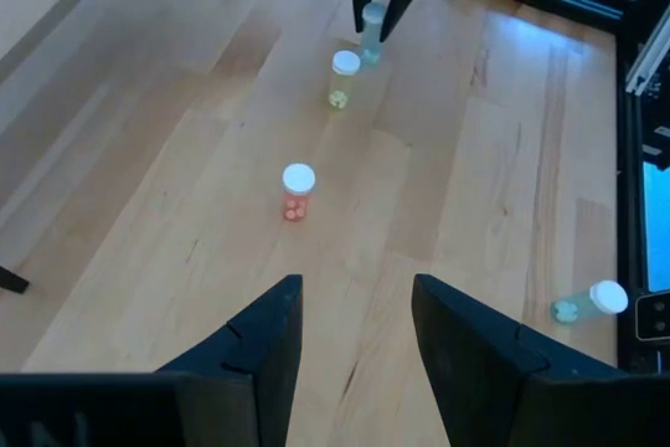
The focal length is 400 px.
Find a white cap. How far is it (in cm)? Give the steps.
Position in the image: (607, 292)
Edge pixels: (608, 281), (608, 313)
Apparent size = 313 − 281 = 32 px
True size ≈ 2.7 cm
Depth = focal length × true size ÷ apparent size = 400 × 2.7 ÷ 32 = 33.8 cm
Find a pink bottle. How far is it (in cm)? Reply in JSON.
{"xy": [298, 173], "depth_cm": 33.3}
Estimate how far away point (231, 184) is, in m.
0.387
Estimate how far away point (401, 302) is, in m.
0.361
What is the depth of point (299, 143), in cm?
41.9
